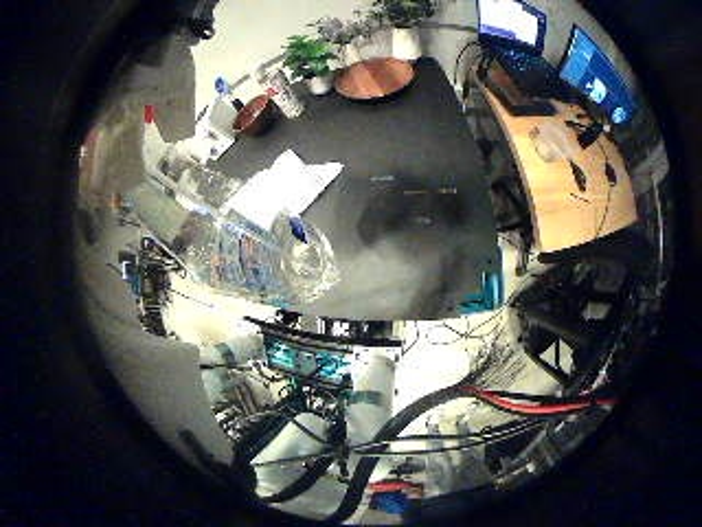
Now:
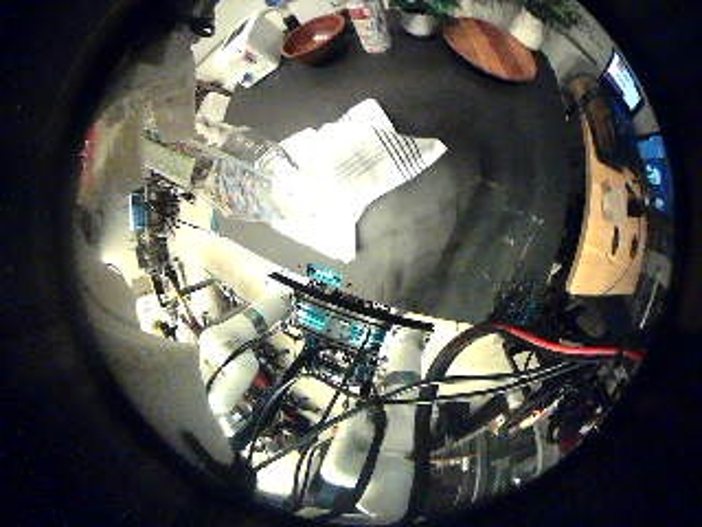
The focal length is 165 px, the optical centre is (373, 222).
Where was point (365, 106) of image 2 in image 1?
[287, 156]
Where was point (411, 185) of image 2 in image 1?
[325, 202]
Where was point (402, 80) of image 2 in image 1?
[314, 131]
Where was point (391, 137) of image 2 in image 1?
[299, 169]
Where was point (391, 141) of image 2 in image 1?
[300, 172]
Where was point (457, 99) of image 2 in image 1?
[353, 130]
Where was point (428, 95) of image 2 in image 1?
[332, 135]
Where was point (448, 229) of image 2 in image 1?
[362, 228]
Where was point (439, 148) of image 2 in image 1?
[340, 168]
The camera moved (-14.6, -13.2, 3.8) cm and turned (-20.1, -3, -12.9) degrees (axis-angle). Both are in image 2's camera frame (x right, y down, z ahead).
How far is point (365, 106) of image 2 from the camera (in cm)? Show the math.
In image 1: (287, 156)
Lens distortion: too large to triangulate
Depth: about 29.7 cm
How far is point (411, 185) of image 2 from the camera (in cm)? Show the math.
In image 1: (325, 202)
Lens distortion: small
With the camera's turn undone = (325, 202) rotated by (20.1, 3, 12.9) degrees = (342, 128)
Disparity in x = 342 - 411 = -69 px
Pixels from centre = 342 - 373 = -31 px
Depth = (focal length * move right - pixels from centre * move ahead) / disparity = (165 * (-14.6) - (-31) * 3.8) / (-69) = (-2409 - (-117.8)) / (-69) = -2291.2 / (-69) = 33.2 cm
